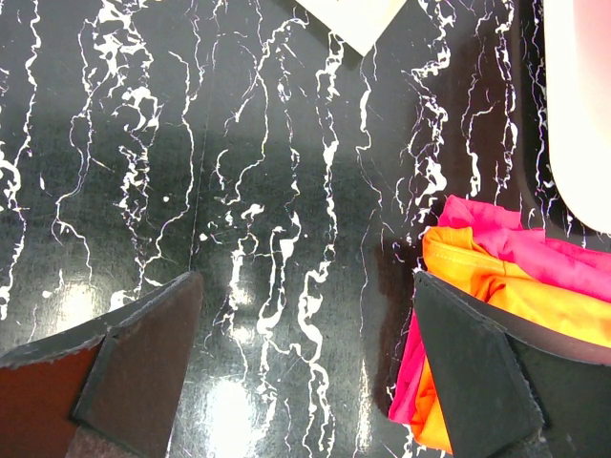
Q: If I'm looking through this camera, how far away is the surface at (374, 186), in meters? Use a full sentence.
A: Seen from the camera, the surface at (374, 186) lies at a depth of 0.399 m.
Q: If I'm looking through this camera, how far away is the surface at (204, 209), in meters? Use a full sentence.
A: Seen from the camera, the surface at (204, 209) lies at a depth of 0.352 m.
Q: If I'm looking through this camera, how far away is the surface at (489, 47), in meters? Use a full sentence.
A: Seen from the camera, the surface at (489, 47) lies at a depth of 0.461 m.
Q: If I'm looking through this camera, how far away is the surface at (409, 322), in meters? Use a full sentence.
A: Seen from the camera, the surface at (409, 322) lies at a depth of 0.391 m.
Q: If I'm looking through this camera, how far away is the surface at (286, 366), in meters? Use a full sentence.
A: Seen from the camera, the surface at (286, 366) lies at a depth of 0.354 m.
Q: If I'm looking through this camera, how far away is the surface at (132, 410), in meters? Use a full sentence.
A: Seen from the camera, the surface at (132, 410) lies at a depth of 0.092 m.
